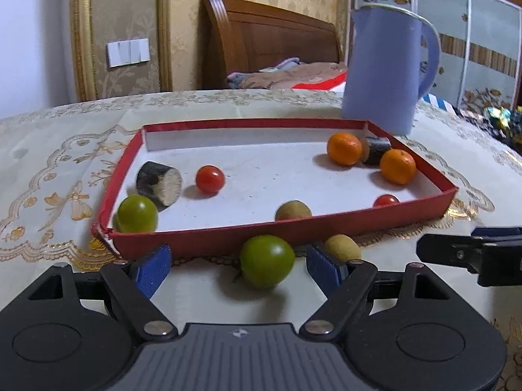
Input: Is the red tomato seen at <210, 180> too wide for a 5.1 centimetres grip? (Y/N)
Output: N
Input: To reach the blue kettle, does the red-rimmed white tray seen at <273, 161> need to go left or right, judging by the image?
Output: right
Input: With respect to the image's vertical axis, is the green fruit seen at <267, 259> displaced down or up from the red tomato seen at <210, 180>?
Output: down
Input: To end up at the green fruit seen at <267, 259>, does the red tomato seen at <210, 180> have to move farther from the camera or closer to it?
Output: closer
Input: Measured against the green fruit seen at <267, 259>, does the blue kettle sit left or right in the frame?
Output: right
